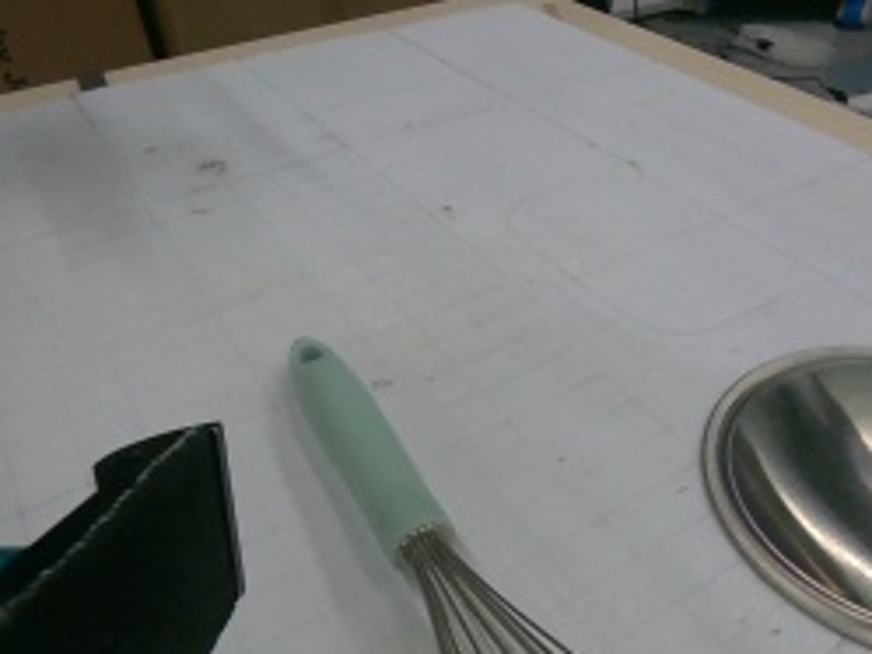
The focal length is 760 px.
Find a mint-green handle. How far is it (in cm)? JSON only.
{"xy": [397, 505], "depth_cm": 23.1}
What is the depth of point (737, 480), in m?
0.26
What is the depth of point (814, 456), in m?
0.27
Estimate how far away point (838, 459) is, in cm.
26.7
